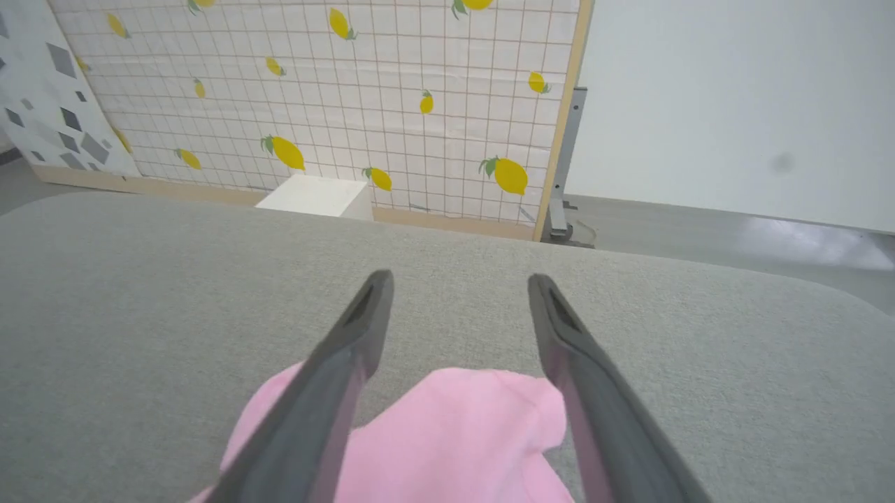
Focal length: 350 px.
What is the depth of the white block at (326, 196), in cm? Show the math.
Actual size ≈ 25.1 cm
Edge pixels: (274, 190), (370, 201)
Size in the image = √((370 − 274)² + (201 − 190)²) = 97 px
Depth = focal length × actual size ÷ size in the image = 350 × 25.1 ÷ 97 = 90.6 cm
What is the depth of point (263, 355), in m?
0.243
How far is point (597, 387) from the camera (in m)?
0.071
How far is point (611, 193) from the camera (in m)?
0.993
